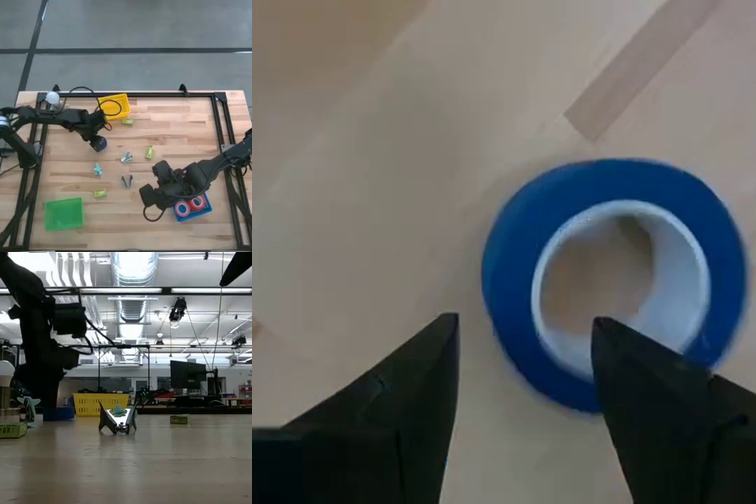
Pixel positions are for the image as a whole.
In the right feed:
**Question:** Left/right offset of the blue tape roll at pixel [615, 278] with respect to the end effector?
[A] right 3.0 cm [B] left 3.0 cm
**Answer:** [A]

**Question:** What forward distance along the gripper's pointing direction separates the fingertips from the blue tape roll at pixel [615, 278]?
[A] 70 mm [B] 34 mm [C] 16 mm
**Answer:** [B]

